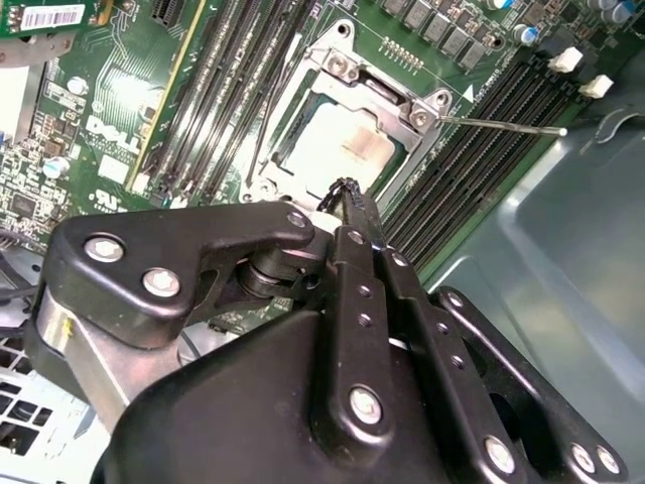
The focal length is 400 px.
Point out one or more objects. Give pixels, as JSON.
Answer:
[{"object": "thin retaining lever", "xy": [504, 127]}]

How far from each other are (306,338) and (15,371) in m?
0.247

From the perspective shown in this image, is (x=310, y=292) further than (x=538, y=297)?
No

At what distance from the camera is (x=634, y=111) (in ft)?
0.563

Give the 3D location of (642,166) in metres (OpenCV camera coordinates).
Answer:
(0.130, -0.029, 0.160)

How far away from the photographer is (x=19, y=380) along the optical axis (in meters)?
0.237

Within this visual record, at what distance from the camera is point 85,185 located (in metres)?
0.212

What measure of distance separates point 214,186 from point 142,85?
5.8 centimetres

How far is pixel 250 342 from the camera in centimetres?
7.7

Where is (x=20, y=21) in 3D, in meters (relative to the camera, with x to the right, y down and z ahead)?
(-0.089, -0.064, 0.117)

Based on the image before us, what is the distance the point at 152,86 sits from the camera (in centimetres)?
18.6

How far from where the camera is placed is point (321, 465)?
0.061 meters

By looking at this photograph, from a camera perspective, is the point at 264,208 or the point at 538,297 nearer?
the point at 264,208

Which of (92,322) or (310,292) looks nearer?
(92,322)

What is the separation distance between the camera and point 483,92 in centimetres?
19.1

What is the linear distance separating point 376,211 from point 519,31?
10.4cm

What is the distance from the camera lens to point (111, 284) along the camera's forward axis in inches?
2.68

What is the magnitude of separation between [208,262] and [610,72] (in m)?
0.206
